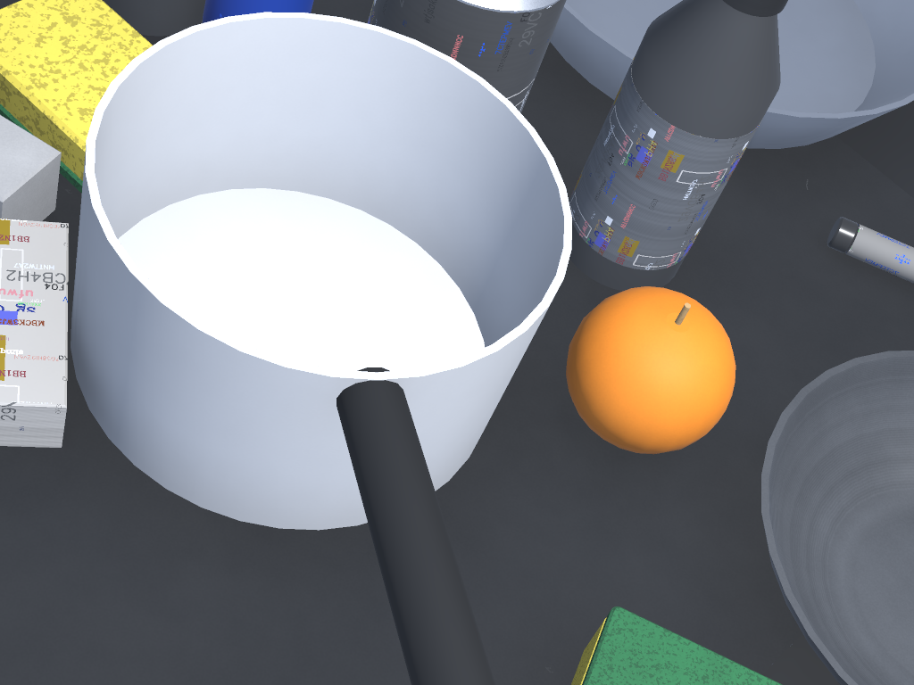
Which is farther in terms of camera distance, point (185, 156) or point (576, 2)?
point (576, 2)

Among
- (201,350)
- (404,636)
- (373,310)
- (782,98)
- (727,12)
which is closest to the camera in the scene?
(404,636)

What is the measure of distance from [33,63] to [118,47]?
0.037m

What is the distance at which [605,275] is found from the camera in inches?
27.43

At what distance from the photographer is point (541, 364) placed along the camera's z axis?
665 millimetres

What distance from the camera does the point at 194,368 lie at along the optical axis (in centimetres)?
52.6

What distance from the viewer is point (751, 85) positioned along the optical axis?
2.030 ft

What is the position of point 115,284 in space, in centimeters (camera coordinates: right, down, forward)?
(-11.0, -1.9, 53.1)

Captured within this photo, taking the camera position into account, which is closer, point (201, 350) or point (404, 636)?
point (404, 636)

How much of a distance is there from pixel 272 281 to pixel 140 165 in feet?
0.227

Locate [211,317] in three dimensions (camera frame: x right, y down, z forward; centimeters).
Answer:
(-9.4, -1.0, 63.1)

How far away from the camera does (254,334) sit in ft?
2.071

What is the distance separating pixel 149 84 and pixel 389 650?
21.9 cm

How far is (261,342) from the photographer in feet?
2.065

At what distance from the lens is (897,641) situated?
62.0cm

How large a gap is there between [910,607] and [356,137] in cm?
28.4

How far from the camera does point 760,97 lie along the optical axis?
0.624 m

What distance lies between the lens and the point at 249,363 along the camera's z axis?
51.3 centimetres

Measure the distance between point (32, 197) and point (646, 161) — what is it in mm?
237

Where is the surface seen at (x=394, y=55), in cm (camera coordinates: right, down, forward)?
(-2.4, -10.9, 62.5)

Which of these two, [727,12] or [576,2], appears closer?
[727,12]

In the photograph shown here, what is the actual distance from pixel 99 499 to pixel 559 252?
183 mm

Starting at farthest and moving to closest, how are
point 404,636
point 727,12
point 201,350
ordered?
point 727,12 → point 201,350 → point 404,636
